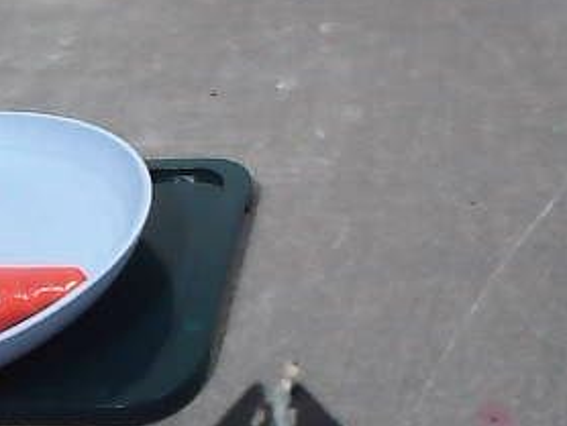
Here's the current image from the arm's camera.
lens-to-spot at (x=313, y=274) distance:
14 in
the spot at (x=23, y=288) distance from lens:
12 in
the spot at (x=70, y=78) depth estimate:
21 in
sensor-to-spot at (x=288, y=223) distance:
15 in
distance from camera to the spot at (x=62, y=131):
16 in
camera depth of the spot at (x=88, y=141):
16 in
the spot at (x=262, y=157) distance from lens:
17 in
